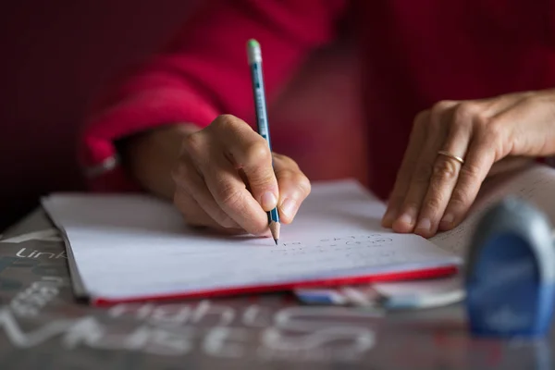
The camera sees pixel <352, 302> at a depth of 64.0 centimetres.
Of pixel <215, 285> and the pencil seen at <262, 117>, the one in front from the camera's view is pixel <215, 285>.
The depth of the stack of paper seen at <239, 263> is 69.6 centimetres.
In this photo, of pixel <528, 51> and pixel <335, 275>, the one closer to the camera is pixel <335, 275>.
